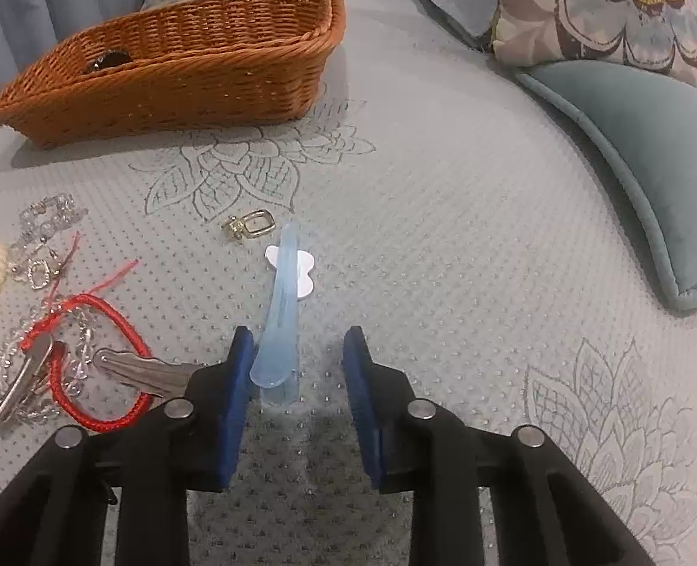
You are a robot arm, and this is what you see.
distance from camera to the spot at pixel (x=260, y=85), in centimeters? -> about 18.0 centimeters
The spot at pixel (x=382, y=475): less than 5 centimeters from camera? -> no
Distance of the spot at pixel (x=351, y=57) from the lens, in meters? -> about 0.296 meters
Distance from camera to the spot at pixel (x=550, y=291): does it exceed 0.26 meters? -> no
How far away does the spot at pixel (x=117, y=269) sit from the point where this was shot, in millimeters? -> about 145 millimeters
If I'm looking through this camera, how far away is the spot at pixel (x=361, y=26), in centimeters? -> about 37.6 centimeters
